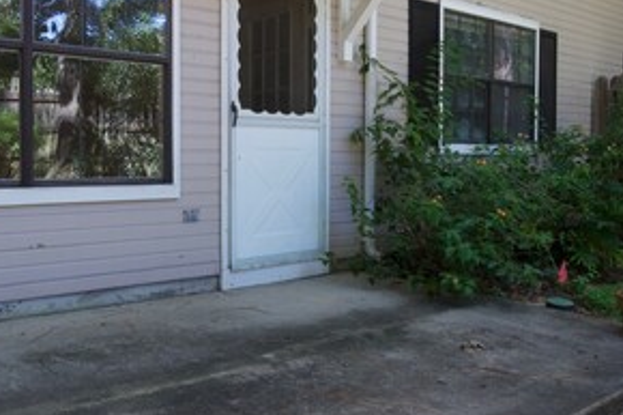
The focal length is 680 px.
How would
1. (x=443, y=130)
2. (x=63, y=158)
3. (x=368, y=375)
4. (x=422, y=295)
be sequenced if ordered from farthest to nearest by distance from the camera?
1. (x=443, y=130)
2. (x=422, y=295)
3. (x=63, y=158)
4. (x=368, y=375)

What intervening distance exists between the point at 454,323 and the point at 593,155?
3407 millimetres

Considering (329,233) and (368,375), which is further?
(329,233)

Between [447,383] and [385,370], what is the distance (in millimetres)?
290

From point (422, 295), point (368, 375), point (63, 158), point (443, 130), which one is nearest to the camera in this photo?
point (368, 375)

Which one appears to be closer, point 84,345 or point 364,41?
point 84,345

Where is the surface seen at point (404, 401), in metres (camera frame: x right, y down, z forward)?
(0.37, 0.79, 2.92)

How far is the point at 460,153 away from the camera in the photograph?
6.59 metres

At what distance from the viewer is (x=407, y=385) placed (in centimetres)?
311

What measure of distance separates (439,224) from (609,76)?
5277 millimetres

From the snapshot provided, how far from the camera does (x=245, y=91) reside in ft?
16.7

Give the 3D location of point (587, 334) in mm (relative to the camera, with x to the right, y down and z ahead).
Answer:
(1529, 709, 4128)

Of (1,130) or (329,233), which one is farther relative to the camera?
(329,233)

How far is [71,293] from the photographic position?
404 cm

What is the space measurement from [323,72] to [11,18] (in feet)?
8.26

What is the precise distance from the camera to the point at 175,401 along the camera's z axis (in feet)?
9.00

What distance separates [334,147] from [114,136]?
6.52 feet

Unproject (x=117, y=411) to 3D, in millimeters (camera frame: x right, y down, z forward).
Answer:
(-760, 790, 2593)

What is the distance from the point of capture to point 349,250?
19.0 ft

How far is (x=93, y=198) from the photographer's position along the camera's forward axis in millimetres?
4077

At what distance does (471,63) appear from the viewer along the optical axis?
697 centimetres

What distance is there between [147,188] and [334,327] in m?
1.49

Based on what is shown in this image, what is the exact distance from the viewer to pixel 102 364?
3124mm
